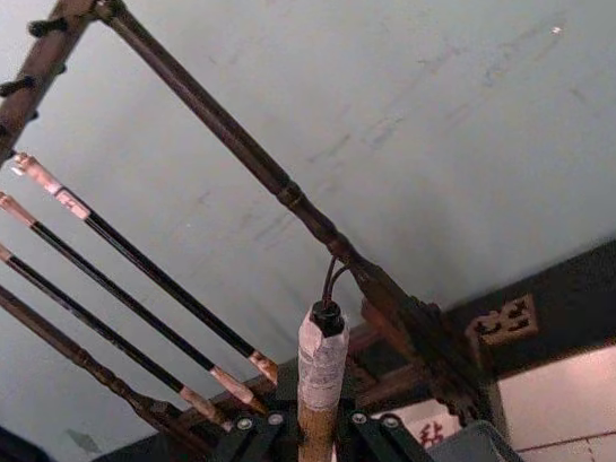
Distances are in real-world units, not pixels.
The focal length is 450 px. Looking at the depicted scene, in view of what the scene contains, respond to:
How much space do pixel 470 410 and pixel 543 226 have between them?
0.158 metres

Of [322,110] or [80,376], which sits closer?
[322,110]

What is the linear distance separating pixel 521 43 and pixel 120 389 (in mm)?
393

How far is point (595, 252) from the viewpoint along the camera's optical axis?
335 millimetres

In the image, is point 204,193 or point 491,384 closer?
point 491,384

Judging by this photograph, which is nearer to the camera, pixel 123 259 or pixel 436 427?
pixel 436 427

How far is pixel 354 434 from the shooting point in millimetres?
143

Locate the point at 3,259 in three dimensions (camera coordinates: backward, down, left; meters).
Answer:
(-0.290, 0.019, 0.204)

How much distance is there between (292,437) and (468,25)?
25.6 centimetres

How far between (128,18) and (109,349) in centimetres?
48.9

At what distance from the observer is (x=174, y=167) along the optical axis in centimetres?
38.3

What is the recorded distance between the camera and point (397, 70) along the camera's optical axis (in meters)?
0.299

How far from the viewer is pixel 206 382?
1.860ft

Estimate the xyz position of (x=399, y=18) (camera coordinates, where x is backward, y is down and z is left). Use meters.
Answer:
(-0.280, -0.133, -0.057)

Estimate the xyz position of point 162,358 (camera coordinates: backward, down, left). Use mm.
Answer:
(-562, 164, 187)

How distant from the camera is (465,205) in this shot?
34.6 centimetres

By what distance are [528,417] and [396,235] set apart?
0.534ft

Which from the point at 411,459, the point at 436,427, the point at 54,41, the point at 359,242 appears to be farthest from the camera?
the point at 359,242

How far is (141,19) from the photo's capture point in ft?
1.026

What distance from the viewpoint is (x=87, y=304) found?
0.530 metres

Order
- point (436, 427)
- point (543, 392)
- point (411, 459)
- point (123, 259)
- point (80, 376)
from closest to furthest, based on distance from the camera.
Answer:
point (411, 459) < point (543, 392) < point (436, 427) < point (123, 259) < point (80, 376)

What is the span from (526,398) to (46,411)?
770mm

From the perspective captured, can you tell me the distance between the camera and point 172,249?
0.442 metres
